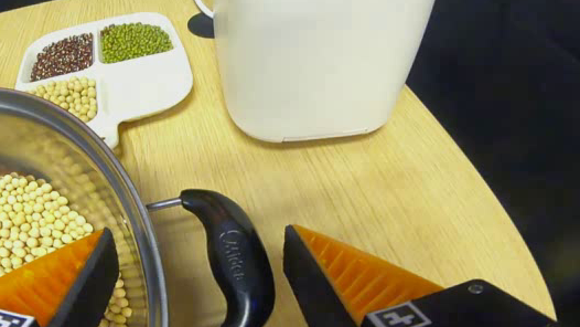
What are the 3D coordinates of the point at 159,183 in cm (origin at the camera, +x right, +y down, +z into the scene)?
(-8.4, 1.7, 22.1)

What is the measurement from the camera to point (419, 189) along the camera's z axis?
0.241 metres

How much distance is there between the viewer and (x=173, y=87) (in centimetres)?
25.6

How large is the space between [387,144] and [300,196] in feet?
0.277

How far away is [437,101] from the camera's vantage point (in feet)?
2.375

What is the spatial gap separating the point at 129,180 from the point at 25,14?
40.6 centimetres

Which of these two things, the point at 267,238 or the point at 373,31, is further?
the point at 267,238

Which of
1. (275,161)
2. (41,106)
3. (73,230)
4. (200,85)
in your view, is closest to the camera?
(41,106)

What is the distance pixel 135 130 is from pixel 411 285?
0.725ft

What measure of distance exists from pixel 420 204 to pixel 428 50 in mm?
554

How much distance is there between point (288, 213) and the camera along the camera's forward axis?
220 mm

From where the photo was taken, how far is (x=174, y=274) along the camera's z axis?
188 mm

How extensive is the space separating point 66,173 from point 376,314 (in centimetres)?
18.0

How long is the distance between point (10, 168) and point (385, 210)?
256 mm

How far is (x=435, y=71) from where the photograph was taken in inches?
26.94

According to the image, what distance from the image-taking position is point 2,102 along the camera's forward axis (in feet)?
0.506

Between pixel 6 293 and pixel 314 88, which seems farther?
pixel 314 88

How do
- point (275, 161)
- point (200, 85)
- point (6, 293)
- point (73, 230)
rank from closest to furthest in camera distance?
point (6, 293)
point (73, 230)
point (275, 161)
point (200, 85)

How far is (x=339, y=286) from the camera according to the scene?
4.44 inches

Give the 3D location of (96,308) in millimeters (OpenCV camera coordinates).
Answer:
(-64, 67, 108)

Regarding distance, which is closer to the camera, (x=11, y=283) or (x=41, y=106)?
(x=11, y=283)

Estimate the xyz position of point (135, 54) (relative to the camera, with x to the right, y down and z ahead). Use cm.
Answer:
(-13.7, -10.8, 27.6)

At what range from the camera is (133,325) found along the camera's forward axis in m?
0.150
